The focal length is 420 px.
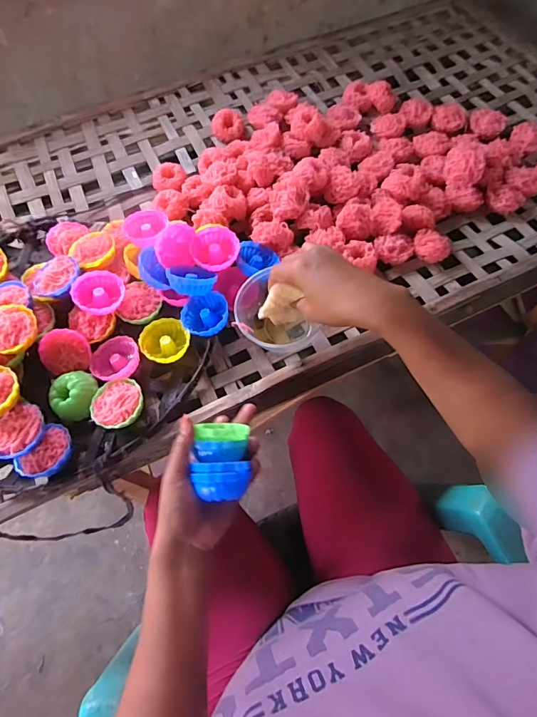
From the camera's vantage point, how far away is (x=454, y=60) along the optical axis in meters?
0.775

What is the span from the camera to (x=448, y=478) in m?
1.045

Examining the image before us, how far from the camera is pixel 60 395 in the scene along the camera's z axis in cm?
48.1

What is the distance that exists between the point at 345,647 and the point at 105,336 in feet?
1.388

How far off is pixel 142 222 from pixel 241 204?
5.42 inches

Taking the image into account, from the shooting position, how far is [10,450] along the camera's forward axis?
0.432 m

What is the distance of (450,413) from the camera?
42.3 centimetres

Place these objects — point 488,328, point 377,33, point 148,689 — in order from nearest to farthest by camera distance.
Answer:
point 148,689
point 377,33
point 488,328

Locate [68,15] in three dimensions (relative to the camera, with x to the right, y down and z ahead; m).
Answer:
(-0.353, -0.606, 0.736)

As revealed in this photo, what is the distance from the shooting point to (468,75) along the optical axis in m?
0.762

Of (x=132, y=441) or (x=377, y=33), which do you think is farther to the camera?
(x=377, y=33)

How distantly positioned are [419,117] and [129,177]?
0.487m

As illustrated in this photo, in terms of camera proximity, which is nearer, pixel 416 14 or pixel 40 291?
pixel 40 291

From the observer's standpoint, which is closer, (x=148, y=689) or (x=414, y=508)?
(x=148, y=689)

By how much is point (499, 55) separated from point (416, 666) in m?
0.982

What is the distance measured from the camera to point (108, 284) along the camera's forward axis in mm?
530

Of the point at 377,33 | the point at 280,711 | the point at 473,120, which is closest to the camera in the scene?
the point at 280,711

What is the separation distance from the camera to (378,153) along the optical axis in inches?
25.48

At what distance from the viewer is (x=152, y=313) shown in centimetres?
53.8

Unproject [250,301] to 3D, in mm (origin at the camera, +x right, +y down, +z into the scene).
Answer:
(-24, -74, 544)

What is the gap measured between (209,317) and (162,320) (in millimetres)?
62

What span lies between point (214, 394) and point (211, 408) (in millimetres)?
26

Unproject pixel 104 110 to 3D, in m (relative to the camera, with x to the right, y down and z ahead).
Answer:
(-0.285, -0.430, 0.722)
